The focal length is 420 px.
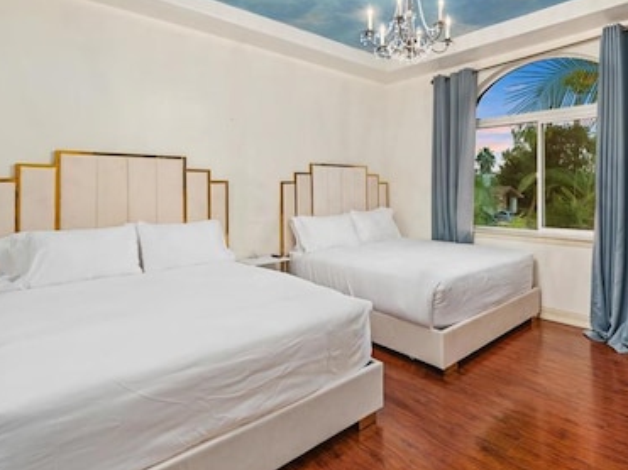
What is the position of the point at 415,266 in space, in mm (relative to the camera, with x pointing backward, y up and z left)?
(-3004, -223, -773)

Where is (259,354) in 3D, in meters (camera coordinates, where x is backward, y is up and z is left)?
(-1.79, -0.46, 0.18)

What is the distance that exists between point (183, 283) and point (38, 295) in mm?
681

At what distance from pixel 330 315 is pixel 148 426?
2.64 ft

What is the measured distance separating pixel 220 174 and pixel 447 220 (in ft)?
7.44

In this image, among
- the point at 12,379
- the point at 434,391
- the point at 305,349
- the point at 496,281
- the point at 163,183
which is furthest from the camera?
the point at 163,183

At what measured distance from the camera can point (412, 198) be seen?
4.78 metres

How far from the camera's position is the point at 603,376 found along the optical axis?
2474 millimetres

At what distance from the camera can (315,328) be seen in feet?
6.45

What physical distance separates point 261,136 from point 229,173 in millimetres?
485

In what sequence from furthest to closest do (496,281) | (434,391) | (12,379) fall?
(496,281) → (434,391) → (12,379)

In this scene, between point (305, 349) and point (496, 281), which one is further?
point (496, 281)

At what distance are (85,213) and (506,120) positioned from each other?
12.1 feet

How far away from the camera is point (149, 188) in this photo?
355 centimetres

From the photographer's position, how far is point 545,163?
361 cm

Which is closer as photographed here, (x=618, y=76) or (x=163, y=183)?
(x=618, y=76)

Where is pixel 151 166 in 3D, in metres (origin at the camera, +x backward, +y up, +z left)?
(-3.55, 0.56, 1.20)

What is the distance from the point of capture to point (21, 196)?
3.13 m

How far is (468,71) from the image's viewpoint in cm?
387

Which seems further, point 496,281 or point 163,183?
point 163,183

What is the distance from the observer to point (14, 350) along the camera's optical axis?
5.83 feet

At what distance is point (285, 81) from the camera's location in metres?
4.19

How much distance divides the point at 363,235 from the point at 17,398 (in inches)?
129
